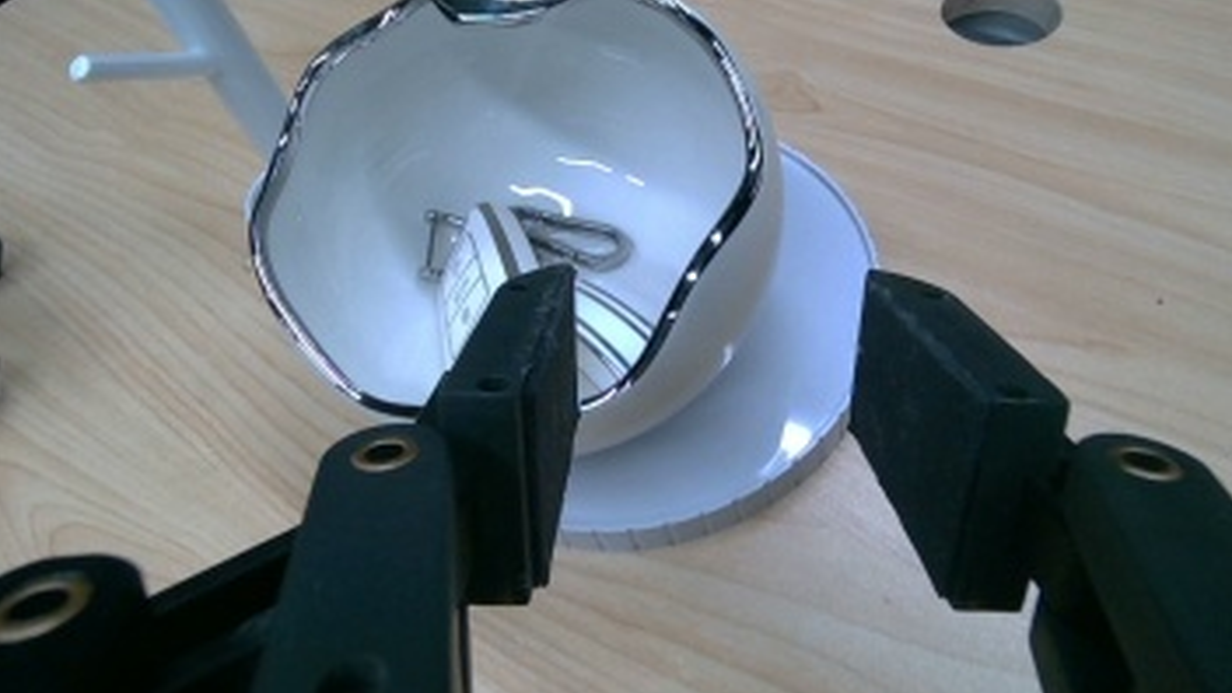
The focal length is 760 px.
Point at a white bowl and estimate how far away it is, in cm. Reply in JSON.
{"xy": [537, 89], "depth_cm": 24.0}
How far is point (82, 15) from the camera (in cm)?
45.1
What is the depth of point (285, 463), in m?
0.253
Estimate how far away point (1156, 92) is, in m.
0.292
